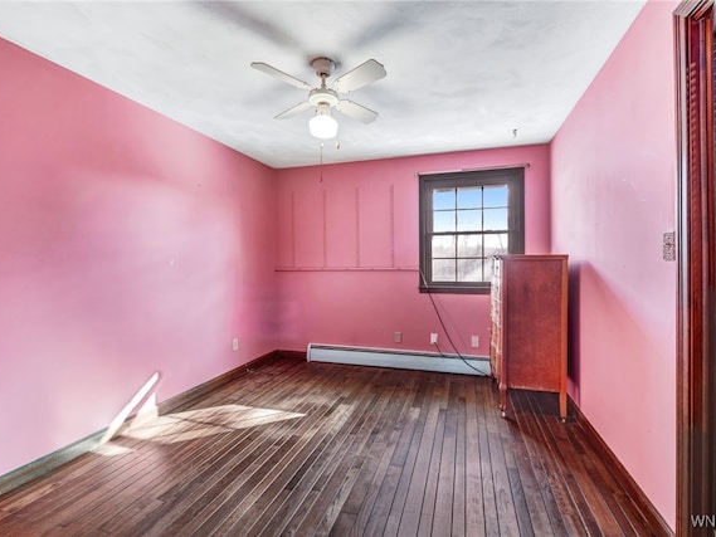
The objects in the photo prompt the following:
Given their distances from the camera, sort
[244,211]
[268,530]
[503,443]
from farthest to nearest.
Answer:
[244,211]
[503,443]
[268,530]

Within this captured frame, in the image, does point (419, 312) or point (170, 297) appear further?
point (419, 312)

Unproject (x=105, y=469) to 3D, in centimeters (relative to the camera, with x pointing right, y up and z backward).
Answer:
(-152, -122, -199)

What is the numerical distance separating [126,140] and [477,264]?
3452 mm

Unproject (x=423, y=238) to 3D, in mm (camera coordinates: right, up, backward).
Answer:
(771, 355, -3801)

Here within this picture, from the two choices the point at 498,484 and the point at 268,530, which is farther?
the point at 498,484

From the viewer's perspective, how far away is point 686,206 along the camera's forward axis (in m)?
1.20

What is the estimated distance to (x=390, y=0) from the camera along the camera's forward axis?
4.94ft

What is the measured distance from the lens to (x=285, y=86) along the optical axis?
2.25m

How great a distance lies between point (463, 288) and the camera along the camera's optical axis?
3.65 m

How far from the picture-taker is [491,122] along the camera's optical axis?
287cm

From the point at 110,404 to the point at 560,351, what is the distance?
3.36m

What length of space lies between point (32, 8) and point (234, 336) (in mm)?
2846

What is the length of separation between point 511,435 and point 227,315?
2.85m

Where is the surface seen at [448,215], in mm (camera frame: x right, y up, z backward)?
(1061, 618, -3778)

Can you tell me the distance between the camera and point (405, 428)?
2418 mm

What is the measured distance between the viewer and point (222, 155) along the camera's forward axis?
135 inches

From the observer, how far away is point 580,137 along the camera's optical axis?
7.91ft

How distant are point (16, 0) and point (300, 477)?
276cm

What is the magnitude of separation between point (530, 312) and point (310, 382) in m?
2.21

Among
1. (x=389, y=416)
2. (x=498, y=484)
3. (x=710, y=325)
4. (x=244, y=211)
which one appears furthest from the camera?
(x=244, y=211)

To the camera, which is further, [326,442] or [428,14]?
[326,442]

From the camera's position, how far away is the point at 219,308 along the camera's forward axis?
11.1ft
